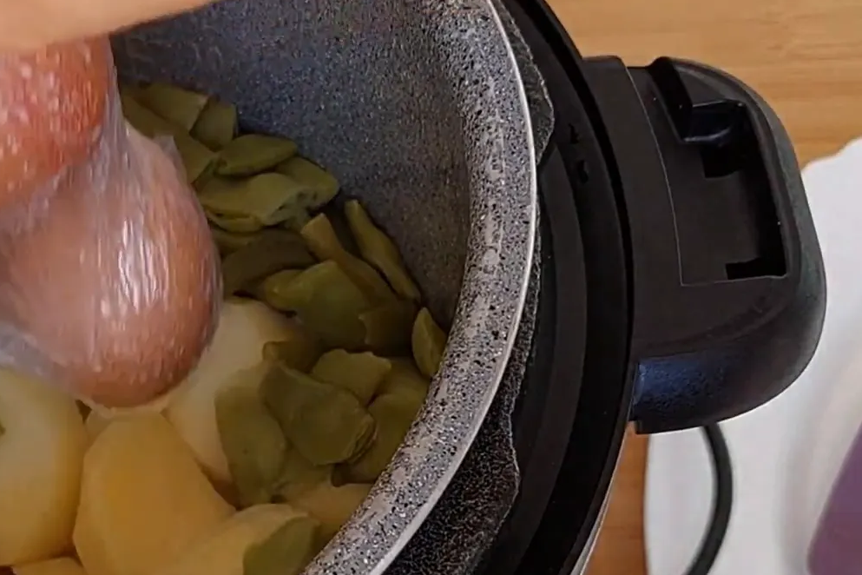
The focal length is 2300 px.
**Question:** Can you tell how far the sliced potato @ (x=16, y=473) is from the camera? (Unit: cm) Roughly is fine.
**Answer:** 52 cm.

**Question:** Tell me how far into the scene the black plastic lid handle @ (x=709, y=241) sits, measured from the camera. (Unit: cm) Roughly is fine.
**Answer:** 47 cm.

